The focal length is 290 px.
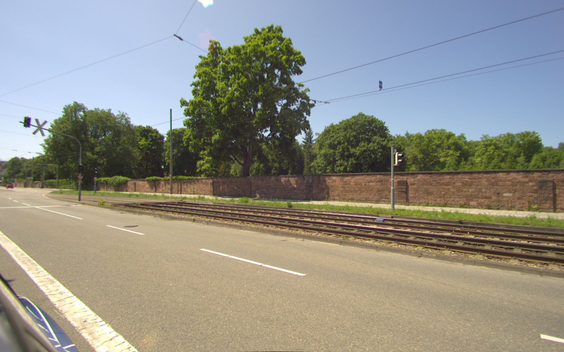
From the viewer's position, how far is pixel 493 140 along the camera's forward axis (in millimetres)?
67316

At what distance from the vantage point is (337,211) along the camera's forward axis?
1585 cm

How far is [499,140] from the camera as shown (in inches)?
2622

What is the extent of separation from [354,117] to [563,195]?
54.3 m

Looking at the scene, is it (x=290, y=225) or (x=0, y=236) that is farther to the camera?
(x=290, y=225)

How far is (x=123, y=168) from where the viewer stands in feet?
203

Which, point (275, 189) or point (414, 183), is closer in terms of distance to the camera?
point (414, 183)

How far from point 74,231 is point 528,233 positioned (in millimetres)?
15293

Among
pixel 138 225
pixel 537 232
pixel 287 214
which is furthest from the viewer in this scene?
pixel 287 214

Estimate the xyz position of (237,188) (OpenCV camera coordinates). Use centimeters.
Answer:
(-404, 134, 2974)

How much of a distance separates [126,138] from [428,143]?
7524 centimetres

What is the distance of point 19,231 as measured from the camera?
32.2ft

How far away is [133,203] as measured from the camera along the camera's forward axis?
2605 cm

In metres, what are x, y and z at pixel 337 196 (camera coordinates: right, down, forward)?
(4.56, 1.60, 22.12)

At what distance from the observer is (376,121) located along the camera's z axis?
2625 inches

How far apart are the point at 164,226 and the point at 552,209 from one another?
59.3 feet

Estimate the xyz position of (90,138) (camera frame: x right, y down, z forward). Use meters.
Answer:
(-39.27, -7.39, 61.45)

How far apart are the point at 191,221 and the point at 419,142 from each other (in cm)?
7439

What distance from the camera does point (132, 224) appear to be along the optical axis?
12362mm

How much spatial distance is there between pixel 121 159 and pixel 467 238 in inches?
2603

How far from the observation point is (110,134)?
2442 inches

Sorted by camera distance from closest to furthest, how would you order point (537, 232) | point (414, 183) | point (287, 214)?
point (537, 232) < point (287, 214) < point (414, 183)

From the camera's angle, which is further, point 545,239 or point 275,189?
point 275,189
